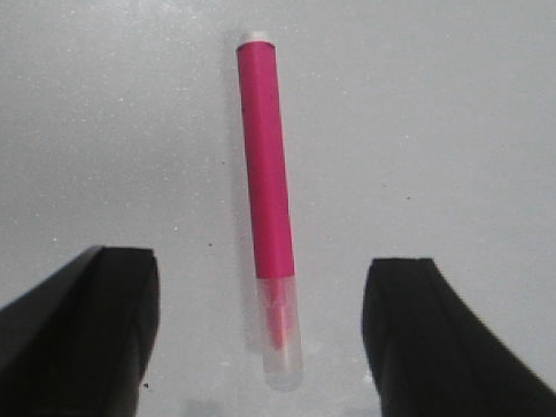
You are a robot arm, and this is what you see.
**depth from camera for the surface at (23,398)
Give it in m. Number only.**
0.08

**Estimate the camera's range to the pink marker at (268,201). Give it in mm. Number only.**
217

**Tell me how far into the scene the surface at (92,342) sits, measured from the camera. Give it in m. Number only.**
0.09

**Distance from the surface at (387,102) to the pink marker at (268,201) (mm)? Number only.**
69

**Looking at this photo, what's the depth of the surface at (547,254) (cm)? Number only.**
24

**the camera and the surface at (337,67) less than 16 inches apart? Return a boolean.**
True

